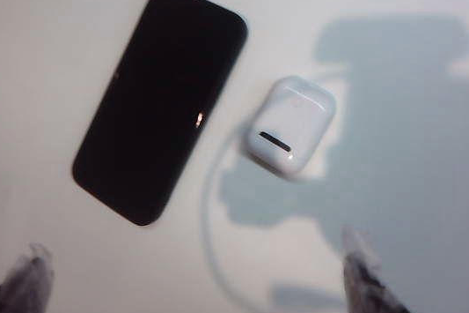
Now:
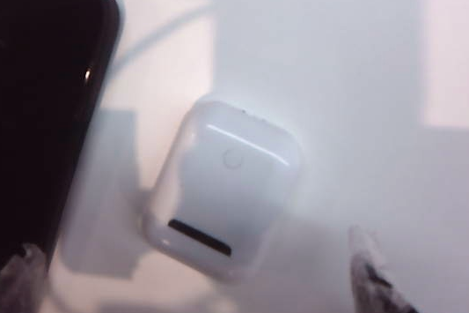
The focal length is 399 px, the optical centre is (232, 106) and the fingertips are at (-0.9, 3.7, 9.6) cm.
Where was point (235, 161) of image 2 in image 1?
[298, 105]
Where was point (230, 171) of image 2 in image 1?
[294, 109]
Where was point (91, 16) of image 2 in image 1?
[234, 31]
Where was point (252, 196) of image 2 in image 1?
[304, 123]
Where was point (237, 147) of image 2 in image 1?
[300, 98]
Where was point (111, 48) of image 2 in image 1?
[239, 48]
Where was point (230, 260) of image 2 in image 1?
[288, 154]
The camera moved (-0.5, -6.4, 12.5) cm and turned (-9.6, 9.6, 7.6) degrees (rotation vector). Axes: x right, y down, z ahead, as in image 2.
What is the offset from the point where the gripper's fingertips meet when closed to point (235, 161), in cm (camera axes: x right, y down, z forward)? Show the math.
Match in image 1: (298, 105)
Lens distortion: small
Without the rotation = (298, 105) rotated by (9.6, -9.6, -7.6) degrees = (226, 34)
Shift in y = 34 - 161 = -127 px
Pixels from centre = 34 - 106 = -72 px
Depth = (focal length · move down - pixels from centre · move ahead) / shift = (399 · (-6.4) - (-72) · 12.5) / (-127) = (-2553.6 - (-900)) / (-127) = -1653.6 / (-127) = 13.0 cm
Right of the camera = (x - centre x) · depth / focal length = (235 - 232) · 13.0 / 399 = 0.1 cm
Down from the camera = (y - centre y) · depth / focal length = (161 - 106) · 13.0 / 399 = 1.8 cm
Offset = (right, down, depth) - fingertips = (0.1, 1.8, 13.0) - (-0.9, 3.7, 9.6) = (1.0, -1.9, 3.4) cm
Between the fingers? no
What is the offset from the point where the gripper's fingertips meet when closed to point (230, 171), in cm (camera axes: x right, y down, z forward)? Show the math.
Match in image 1: (294, 109)
Lens distortion: small
Without the rotation = (294, 109) rotated by (9.6, -9.6, -7.6) degrees = (222, 38)
Shift in y = 38 - 171 = -133 px
Pixels from centre = 38 - 106 = -68 px
Depth = (focal length · move down - pixels from centre · move ahead) / shift = (399 · (-6.4) - (-68) · 12.5) / (-133) = (-2553.6 - (-850)) / (-133) = -1703.6 / (-133) = 12.8 cm
Right of the camera = (x - centre x) · depth / focal length = (230 - 232) · 12.8 / 399 = -0.1 cm
Down from the camera = (y - centre y) · depth / focal length = (171 - 106) · 12.8 / 399 = 2.1 cm
Offset = (right, down, depth) - fingertips = (-0.1, 2.1, 12.8) - (-0.9, 3.7, 9.6) = (0.8, -1.6, 3.2) cm
Between the fingers? no
